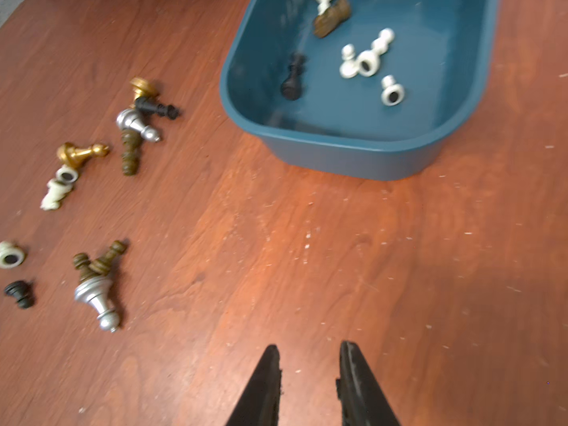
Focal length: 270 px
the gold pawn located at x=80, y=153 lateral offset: Left: 239 millimeters.
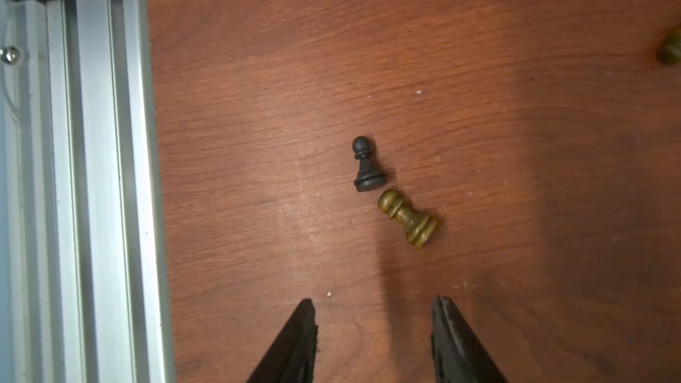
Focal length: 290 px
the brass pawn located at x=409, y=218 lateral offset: Right: 12 millimeters.
